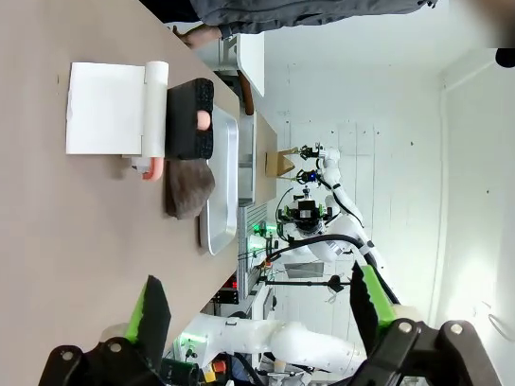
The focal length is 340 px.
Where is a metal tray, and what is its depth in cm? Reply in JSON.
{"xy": [219, 214], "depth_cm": 93.7}
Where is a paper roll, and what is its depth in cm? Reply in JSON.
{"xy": [155, 69], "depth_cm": 35.1}
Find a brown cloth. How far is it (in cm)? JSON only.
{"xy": [189, 185], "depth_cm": 63.0}
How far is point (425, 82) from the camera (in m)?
3.595
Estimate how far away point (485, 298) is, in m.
2.502
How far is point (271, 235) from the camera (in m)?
2.621
